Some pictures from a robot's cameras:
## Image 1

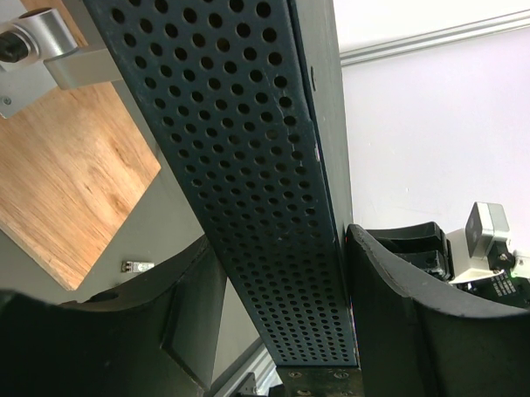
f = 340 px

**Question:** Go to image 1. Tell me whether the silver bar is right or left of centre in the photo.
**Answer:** Left.

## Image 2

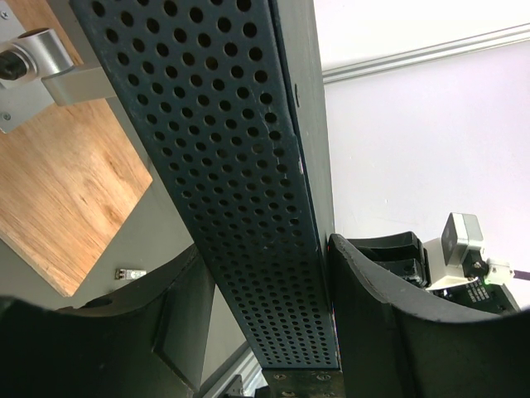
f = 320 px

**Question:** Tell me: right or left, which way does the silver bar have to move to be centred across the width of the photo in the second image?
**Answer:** Right.

